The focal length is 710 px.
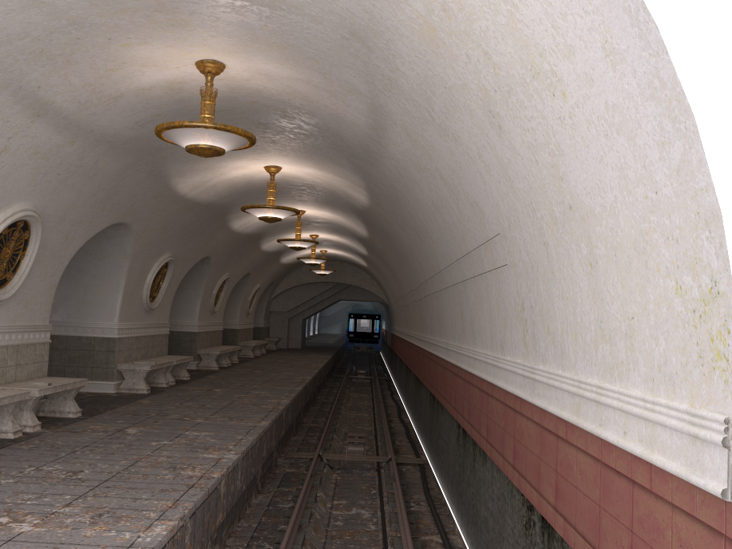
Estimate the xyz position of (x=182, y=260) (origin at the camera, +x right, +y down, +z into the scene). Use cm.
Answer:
(-399, -30, 1533)

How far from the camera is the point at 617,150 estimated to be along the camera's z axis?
286cm

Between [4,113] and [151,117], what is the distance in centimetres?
205

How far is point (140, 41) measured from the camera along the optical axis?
6.48 m

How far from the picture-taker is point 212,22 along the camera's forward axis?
6.13 m

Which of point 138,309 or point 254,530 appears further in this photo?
point 138,309

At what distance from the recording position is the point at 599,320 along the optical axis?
3.48m

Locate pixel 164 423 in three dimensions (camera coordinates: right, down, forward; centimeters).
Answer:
(-267, 197, 933)

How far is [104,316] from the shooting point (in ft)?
41.1

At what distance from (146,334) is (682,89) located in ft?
43.2

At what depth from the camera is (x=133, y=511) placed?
5201mm

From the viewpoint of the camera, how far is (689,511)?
2.54m

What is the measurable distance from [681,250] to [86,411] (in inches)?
368

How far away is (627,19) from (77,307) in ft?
39.0

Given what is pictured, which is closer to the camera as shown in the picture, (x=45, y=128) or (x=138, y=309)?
(x=45, y=128)

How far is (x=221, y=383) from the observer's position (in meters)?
15.0

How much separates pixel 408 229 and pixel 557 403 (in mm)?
6879

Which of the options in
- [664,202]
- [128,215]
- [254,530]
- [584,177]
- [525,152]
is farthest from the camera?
[128,215]

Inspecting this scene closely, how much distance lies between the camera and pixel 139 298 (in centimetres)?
1350

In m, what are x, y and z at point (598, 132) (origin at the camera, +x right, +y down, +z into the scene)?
(0.97, -0.59, 2.98)

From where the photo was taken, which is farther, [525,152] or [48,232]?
[48,232]

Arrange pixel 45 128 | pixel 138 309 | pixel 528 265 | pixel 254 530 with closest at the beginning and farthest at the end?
pixel 528 265 < pixel 45 128 < pixel 254 530 < pixel 138 309

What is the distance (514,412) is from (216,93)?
4.28 metres
